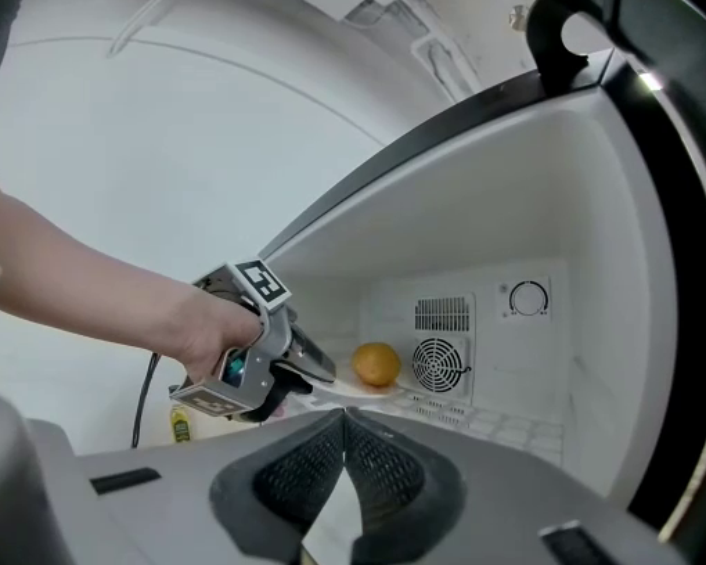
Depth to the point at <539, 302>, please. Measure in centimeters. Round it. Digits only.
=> 19
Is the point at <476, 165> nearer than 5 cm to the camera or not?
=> No.
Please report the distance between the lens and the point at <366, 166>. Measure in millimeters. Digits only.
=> 128
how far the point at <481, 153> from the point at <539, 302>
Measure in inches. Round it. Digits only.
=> 8
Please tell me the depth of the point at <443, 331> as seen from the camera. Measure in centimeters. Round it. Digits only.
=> 28
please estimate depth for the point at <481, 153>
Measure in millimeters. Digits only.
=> 80
